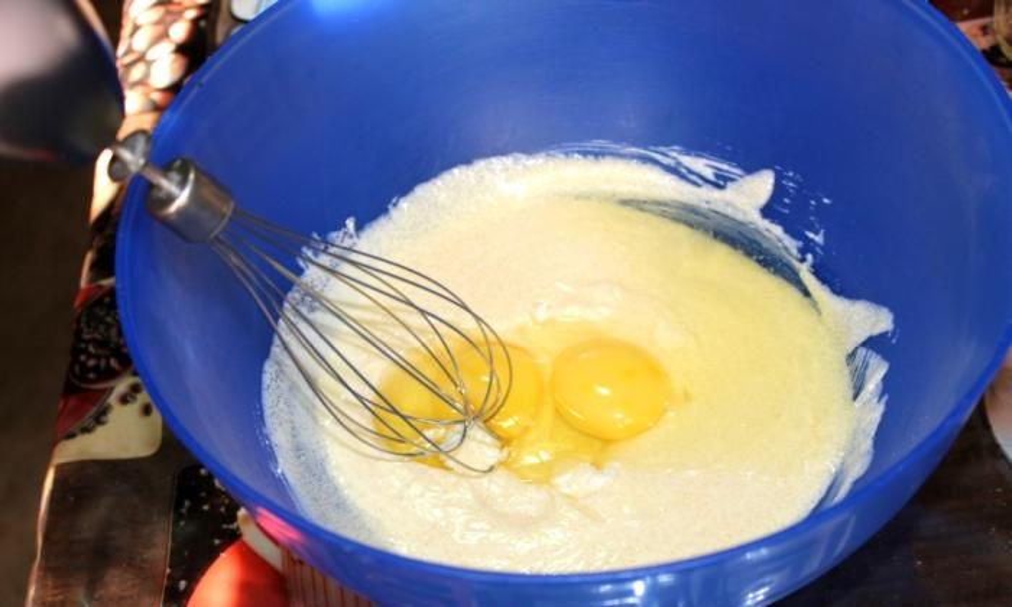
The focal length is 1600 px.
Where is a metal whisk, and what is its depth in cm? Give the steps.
Position in the image: (341, 320)
Opposite edges: (113, 146), (486, 418)
Apparent span = √((486 − 113)² + (418 − 146)²) = 462 px
Physical span ≈ 10.5 cm
Distance = focal length × physical span ÷ apparent span = 1600 × 10.5 ÷ 462 = 36.4 cm
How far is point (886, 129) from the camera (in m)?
0.353
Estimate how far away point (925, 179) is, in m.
0.342
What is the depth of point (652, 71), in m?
0.387
